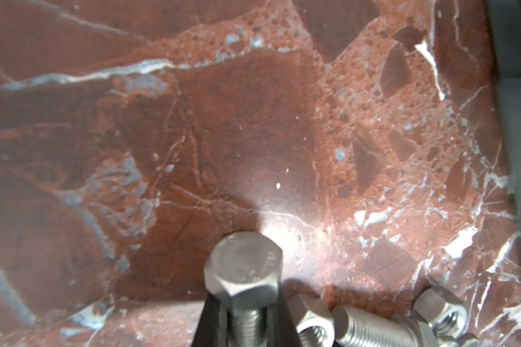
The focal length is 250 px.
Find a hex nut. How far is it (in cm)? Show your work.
Location: (440, 308)
Endpoints: (424, 291), (463, 332)
Size in the image = √((463 − 424)² + (332 − 291)²) = 57 px
Physical size ≈ 2.8 cm
Depth = focal length × physical size / size in the image = 250 × 2.8 / 57 = 12.3 cm
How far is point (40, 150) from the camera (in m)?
0.071
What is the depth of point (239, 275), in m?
0.078
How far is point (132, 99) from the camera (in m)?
0.074
